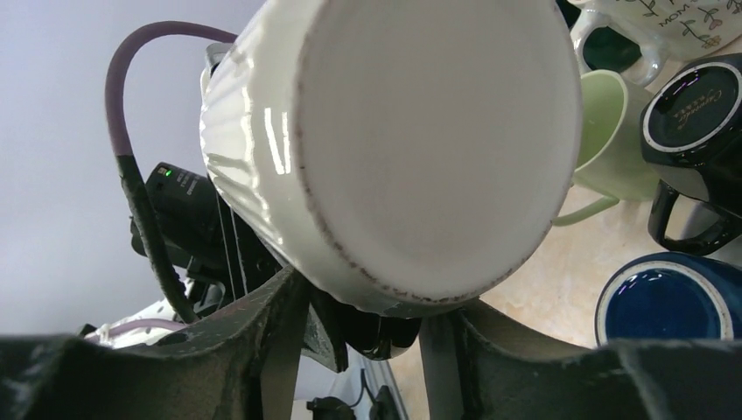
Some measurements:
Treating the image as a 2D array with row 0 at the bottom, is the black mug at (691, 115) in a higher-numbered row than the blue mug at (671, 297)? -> yes
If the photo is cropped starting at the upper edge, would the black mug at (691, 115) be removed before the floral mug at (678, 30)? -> no
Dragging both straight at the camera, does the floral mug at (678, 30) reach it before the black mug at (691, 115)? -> no
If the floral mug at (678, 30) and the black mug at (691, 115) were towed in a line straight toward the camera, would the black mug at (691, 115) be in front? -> yes
